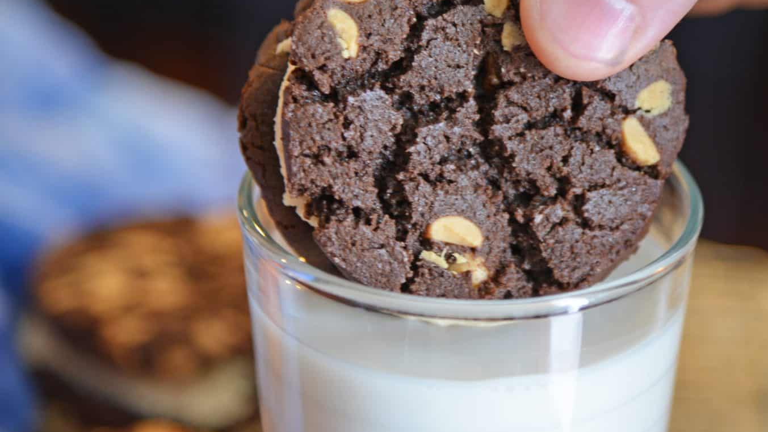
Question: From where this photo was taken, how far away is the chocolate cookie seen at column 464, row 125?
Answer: 26.9 centimetres

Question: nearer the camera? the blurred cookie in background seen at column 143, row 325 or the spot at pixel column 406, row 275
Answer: the spot at pixel column 406, row 275

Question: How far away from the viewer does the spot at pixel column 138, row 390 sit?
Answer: 43.0 centimetres

